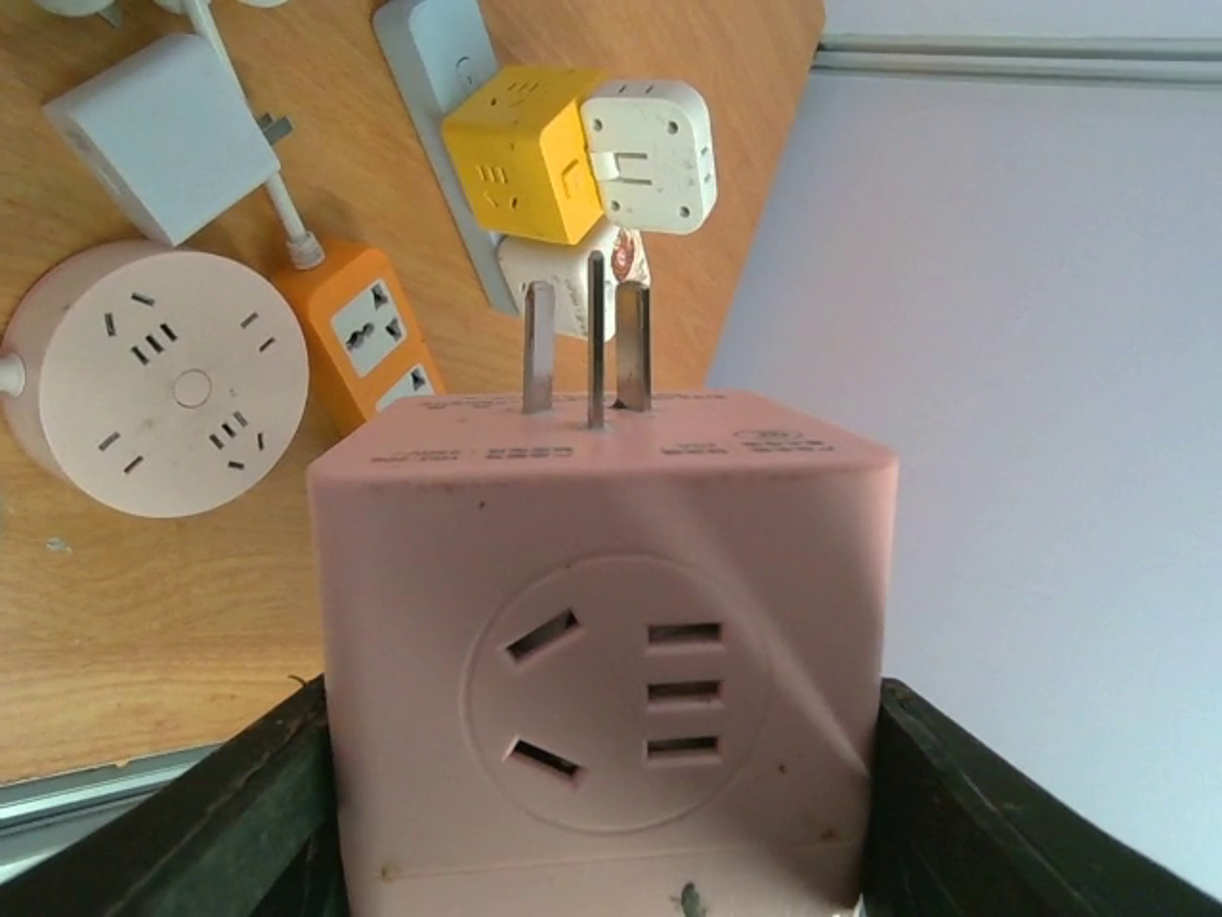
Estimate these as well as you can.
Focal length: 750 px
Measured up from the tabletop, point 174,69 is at 1 inch.
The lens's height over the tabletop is 11 inches.
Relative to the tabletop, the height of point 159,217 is 1 inch.
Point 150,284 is 1 inch above the tabletop.
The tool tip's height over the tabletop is 10 inches.
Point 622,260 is 3 inches above the tabletop.
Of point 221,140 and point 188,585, point 221,140 is higher.
